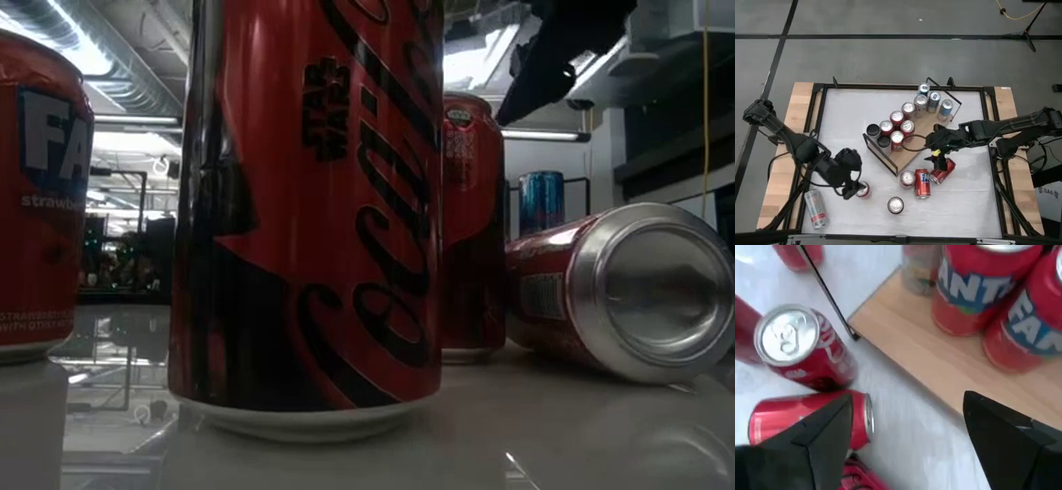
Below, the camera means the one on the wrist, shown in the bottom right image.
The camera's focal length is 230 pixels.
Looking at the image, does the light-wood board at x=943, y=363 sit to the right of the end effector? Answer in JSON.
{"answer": true}
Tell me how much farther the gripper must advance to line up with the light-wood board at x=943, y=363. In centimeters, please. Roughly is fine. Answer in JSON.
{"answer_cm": 14}
